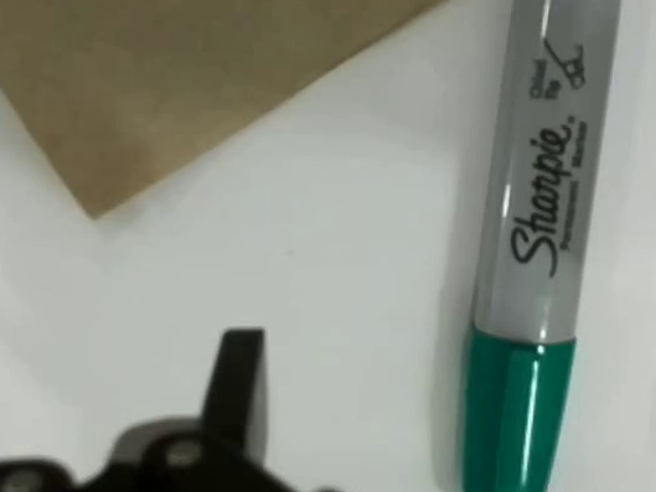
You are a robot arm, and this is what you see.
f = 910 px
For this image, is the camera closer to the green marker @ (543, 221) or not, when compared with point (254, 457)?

no

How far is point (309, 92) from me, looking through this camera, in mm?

about 195 millimeters

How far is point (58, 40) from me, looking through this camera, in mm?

about 192 millimeters

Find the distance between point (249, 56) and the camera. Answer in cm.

about 19.2 centimeters

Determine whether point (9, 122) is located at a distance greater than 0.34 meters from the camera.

no

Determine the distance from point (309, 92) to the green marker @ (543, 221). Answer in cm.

about 5.7 centimeters

